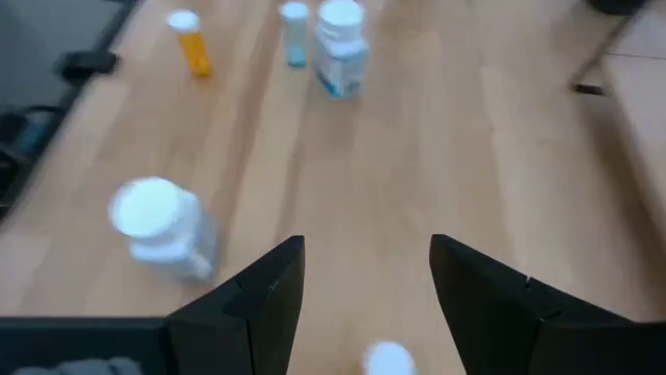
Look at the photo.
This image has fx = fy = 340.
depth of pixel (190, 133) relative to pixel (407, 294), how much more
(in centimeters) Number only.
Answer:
6.7
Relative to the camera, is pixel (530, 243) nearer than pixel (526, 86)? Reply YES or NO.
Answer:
YES
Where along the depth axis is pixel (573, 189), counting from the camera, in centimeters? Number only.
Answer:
30.9
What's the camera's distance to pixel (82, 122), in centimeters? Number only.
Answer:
32.6
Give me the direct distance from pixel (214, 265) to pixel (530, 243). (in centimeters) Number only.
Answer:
25.9
